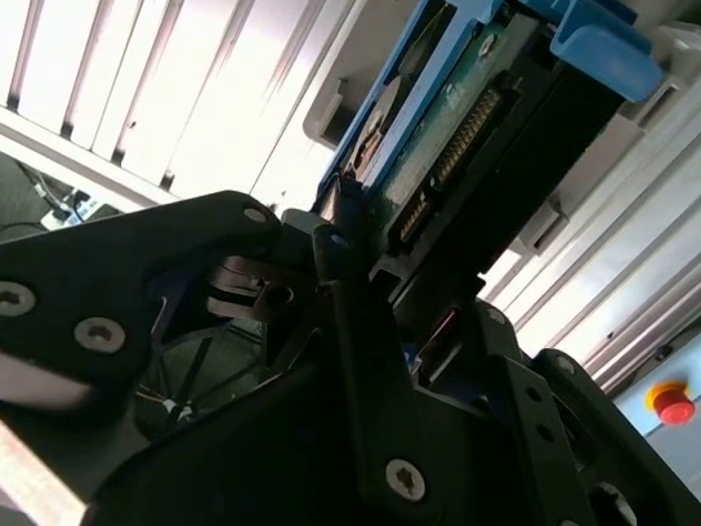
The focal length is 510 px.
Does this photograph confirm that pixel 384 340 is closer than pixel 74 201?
Yes

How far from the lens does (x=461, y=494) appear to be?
74mm

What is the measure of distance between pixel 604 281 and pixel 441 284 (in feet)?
1.19

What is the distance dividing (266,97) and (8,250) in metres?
0.31

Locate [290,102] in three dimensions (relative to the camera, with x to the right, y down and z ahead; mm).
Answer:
(-43, -115, 366)

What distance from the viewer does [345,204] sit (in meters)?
0.15

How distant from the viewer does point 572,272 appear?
42.6 cm

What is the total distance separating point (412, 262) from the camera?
12.0cm

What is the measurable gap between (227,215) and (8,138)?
1.229 feet

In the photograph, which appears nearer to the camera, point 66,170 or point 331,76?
point 331,76

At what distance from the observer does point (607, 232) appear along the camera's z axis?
405 millimetres

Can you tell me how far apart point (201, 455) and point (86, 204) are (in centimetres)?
142.8

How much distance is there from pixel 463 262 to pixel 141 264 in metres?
0.07

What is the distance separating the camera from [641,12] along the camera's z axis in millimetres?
320

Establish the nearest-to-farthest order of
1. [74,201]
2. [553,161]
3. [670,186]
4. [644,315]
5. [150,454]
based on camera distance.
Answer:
1. [150,454]
2. [553,161]
3. [670,186]
4. [644,315]
5. [74,201]

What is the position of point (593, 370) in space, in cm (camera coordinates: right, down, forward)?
(23.0, 10.2, 47.9)

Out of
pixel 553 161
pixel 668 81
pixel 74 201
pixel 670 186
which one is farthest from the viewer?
pixel 74 201

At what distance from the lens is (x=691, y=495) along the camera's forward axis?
0.09m

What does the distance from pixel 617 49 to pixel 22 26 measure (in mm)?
395

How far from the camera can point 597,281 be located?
1.407ft

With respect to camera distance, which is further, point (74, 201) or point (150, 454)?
point (74, 201)

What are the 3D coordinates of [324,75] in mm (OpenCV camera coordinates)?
(-18, -131, 356)

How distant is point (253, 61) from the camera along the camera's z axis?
1.157 ft
